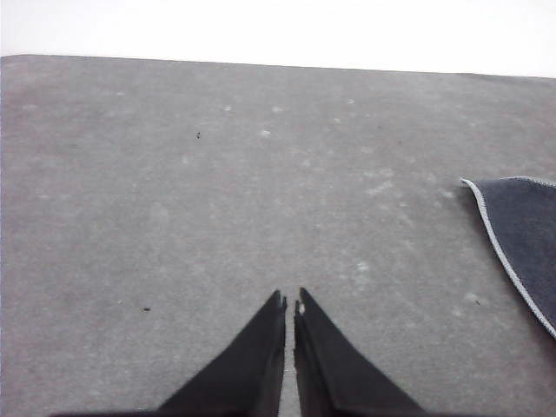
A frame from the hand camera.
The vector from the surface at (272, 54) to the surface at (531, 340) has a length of 581 mm.
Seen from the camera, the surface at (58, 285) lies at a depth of 265 mm.
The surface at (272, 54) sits 680 mm from the camera.
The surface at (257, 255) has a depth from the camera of 301 mm.
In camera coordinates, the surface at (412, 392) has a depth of 220 mm.
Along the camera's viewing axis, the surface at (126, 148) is 421 mm out.
